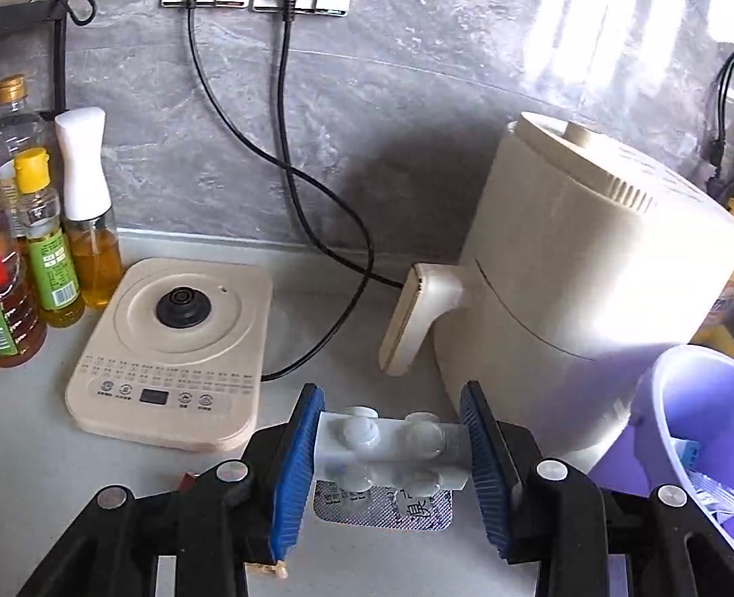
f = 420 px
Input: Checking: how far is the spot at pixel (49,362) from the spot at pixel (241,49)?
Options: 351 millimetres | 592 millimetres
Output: 351 millimetres
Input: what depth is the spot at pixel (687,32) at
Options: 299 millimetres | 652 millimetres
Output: 299 millimetres
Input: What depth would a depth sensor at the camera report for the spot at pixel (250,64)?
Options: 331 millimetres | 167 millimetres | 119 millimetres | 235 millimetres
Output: 331 millimetres
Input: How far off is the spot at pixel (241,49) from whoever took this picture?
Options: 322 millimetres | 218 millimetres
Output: 322 millimetres
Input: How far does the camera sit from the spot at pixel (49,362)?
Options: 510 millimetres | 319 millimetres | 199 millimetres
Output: 319 millimetres
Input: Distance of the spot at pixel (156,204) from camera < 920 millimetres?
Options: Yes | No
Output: Yes
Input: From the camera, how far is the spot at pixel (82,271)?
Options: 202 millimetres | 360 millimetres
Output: 360 millimetres
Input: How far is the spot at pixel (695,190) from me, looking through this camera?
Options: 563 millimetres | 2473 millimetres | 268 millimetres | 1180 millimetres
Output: 268 millimetres
